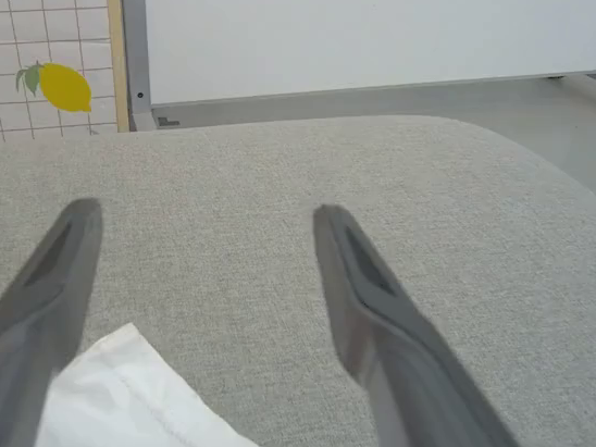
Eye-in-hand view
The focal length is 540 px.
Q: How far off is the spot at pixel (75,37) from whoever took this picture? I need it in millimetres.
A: It's roughly 776 millimetres from the lens.
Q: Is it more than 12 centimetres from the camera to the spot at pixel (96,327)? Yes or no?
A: Yes
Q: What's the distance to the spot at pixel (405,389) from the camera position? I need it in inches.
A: Maybe 3.1 inches.
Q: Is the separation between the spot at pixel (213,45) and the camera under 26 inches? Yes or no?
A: No
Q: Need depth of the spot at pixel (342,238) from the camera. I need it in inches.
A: I'd estimate 4.0 inches.
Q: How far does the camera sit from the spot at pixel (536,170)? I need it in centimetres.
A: It's roughly 43.1 centimetres from the lens.
